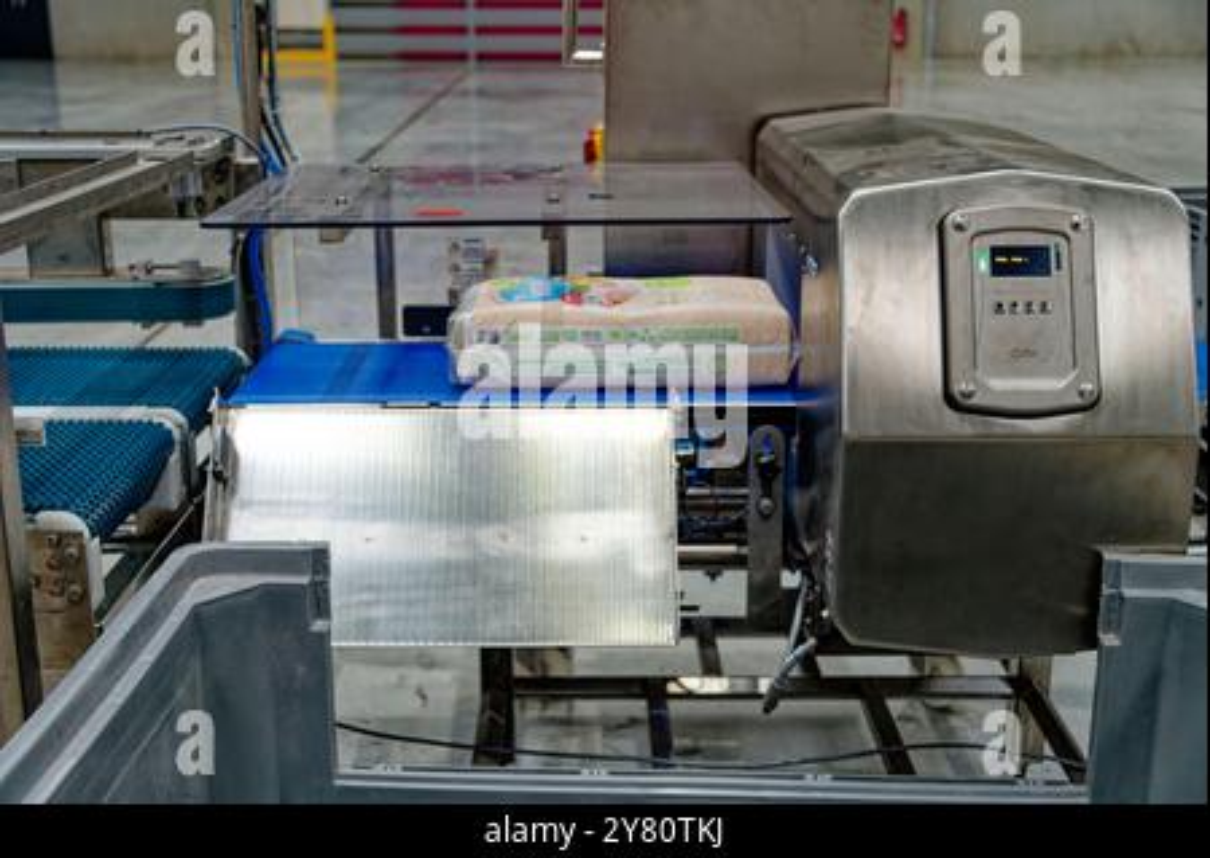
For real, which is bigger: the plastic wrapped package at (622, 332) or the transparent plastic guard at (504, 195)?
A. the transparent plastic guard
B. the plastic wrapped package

A

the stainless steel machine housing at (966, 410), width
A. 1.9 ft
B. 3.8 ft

A

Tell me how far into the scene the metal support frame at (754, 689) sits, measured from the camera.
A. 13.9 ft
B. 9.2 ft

B

